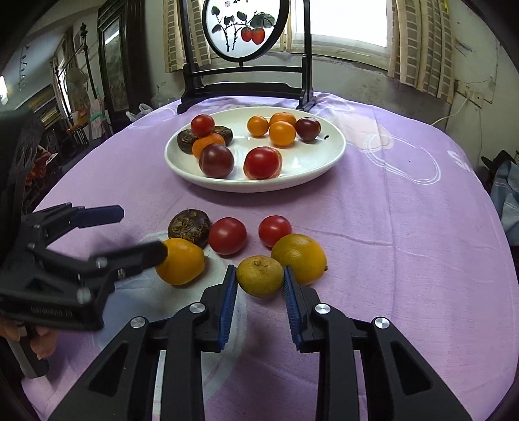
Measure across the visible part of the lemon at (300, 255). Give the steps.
Real size ~ 4.0 cm
Edges: (281, 237), (321, 276)
Size in the image = sqrt((321 - 281)**2 + (276 - 237)**2) = 56 px
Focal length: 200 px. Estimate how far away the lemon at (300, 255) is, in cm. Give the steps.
Distance = focal length * real size / size in the image = 200 * 4.0 / 56 = 14.3 cm
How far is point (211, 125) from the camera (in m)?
0.230
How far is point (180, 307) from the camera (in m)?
0.138
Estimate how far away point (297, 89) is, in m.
0.387
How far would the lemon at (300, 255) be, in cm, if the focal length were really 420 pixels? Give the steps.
Distance = focal length * real size / size in the image = 420 * 4.0 / 56 = 30.0 cm
